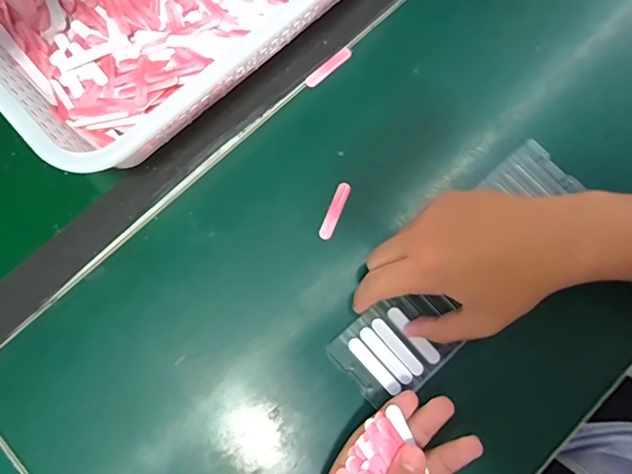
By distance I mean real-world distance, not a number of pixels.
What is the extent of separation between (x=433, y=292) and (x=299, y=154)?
170 millimetres

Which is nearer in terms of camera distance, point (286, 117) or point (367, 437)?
point (367, 437)

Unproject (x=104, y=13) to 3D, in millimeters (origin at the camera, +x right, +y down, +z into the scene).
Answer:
(-187, -198, 402)

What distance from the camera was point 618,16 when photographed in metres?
0.45

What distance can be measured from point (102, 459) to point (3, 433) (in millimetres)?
80

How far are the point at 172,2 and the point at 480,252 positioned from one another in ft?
1.08

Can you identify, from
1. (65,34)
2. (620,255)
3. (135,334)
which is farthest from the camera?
(65,34)

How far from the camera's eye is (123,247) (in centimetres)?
37.8

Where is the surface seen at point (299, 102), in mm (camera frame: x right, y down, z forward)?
(-16, -120, 413)

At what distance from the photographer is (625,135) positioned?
1.379 feet

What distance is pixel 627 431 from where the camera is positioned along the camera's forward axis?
45.9cm

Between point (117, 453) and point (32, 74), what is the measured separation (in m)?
0.32

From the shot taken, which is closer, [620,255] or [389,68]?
[620,255]

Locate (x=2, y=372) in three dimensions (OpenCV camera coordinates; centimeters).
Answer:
(-24.3, 10.5, 34.7)

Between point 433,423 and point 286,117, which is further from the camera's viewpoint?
point 286,117

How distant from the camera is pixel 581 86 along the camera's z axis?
42.6cm

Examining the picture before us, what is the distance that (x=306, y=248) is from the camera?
15.11 inches

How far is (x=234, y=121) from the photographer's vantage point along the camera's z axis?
15.84 inches

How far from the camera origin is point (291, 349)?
0.36 m

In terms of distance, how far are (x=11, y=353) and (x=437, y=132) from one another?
39.5 cm

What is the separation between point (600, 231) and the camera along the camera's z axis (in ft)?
0.94

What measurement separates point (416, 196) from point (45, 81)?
334 millimetres

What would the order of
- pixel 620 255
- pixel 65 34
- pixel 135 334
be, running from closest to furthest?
pixel 620 255
pixel 135 334
pixel 65 34
